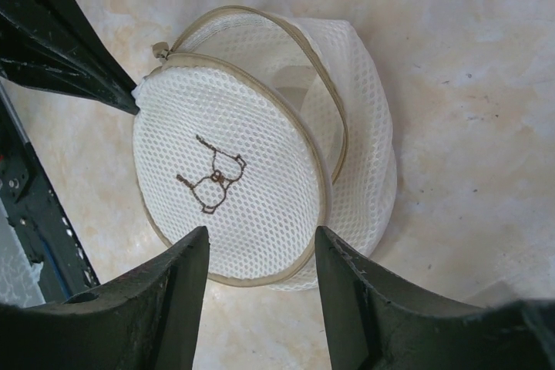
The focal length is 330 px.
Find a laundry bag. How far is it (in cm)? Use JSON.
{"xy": [264, 161], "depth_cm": 20.7}
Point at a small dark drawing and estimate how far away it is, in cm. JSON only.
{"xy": [212, 185], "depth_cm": 23.2}
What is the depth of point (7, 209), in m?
0.48
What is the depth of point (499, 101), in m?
0.18
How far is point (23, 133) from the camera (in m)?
0.46
